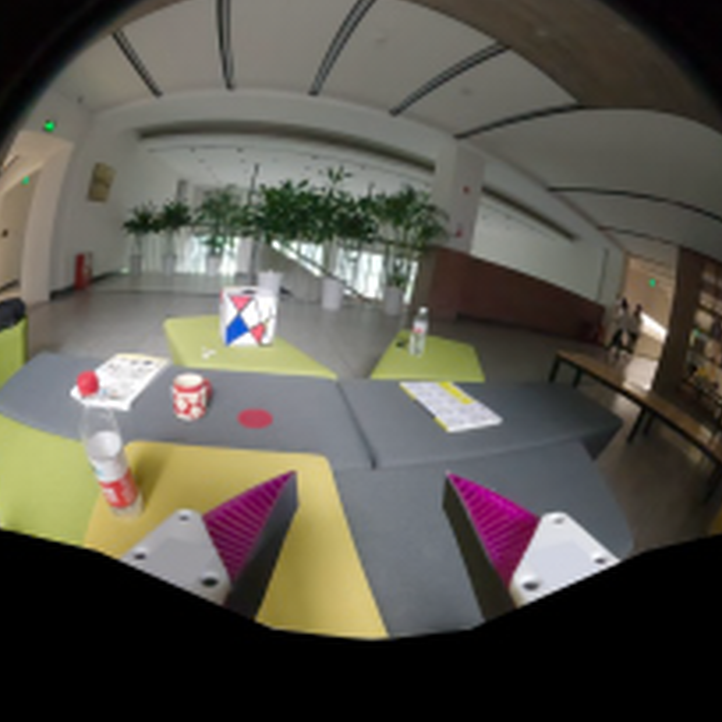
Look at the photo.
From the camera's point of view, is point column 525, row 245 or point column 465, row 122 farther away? point column 525, row 245
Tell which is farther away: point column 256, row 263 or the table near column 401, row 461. point column 256, row 263
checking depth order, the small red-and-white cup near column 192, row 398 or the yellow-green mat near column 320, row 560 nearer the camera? yellow-green mat
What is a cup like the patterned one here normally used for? It is normally used for holding drinks.
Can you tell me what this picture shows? An open gripper with magenta inner surfaces faces grey, yellow and green surfaces holding bottles, a cup and printed papers, in a large indoor hall with tall potted plants.
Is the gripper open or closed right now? It is open.
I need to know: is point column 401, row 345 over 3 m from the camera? no
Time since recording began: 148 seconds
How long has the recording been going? The recording has been going for 148 seconds.
